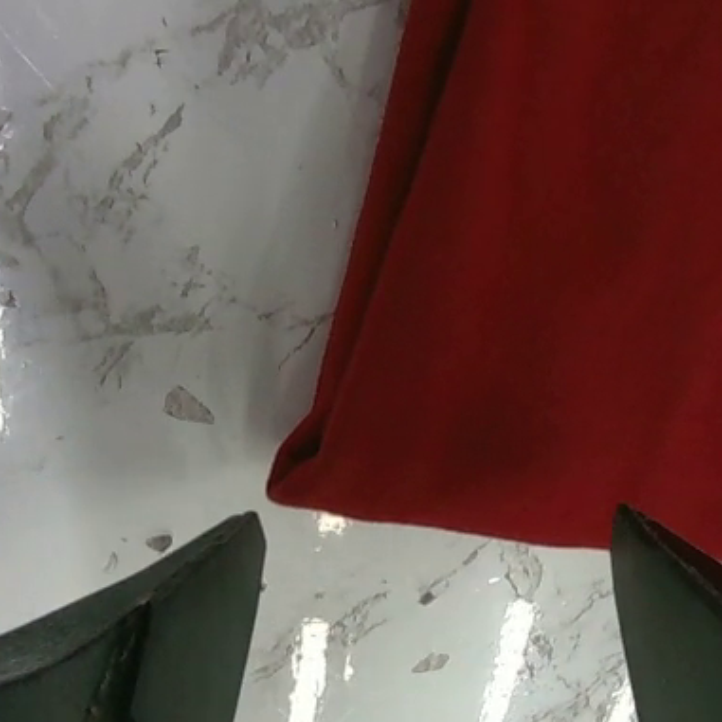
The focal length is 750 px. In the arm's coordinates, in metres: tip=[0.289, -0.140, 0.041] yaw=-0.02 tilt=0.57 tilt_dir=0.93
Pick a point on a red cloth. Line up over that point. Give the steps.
Red cloth: at (692, 264)
Going straight down, the gripper lands at: (408, 497)
Offset right in the picture: about 0.065 m
Offset up in the picture: about 0.047 m
Picture right, in the arm's axes = (cos(yaw), sin(yaw)) = (cos(-0.02), sin(-0.02)) = (1.000, -0.020)
Picture up, in the arm's axes = (-sin(yaw), cos(yaw)) = (0.020, 1.000)
Move = offset right * picture right + offset up * picture up = 0.065 * (1.000, -0.020) + 0.047 * (0.020, 1.000) = (0.066, 0.046) m
New position = tip + move = (0.289, -0.140) + (0.066, 0.046) = (0.355, -0.094) m
Distance to move = sqrt(0.066^2 + 0.046^2) = 0.080 m
Lined up to begin with (within 0.02 m)? 0.080 >= 0.02, so no
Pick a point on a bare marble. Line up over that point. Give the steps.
Bare marble: at (95, 184)
Going straight down, the gripper lands at: (408, 497)
Offset right in the picture: about -0.052 m
Offset up in the picture: about 0.066 m
Picture right, in the arm's axes = (cos(yaw), sin(yaw)) = (cos(-0.02), sin(-0.02)) = (1.000, -0.020)
Picture up, in the arm's axes = (-sin(yaw), cos(yaw)) = (0.020, 1.000)
Move = offset right * picture right + offset up * picture up = -0.052 * (1.000, -0.020) + 0.066 * (0.020, 1.000) = (-0.051, 0.067) m
New position = tip + move = (0.289, -0.140) + (-0.051, 0.067) = (0.238, -0.073) m
Distance to move = sqrt((-0.051)^2 + 0.067^2) = 0.084 m
Lined up to begin with (within 0.02 m)? 0.084 >= 0.02, so no
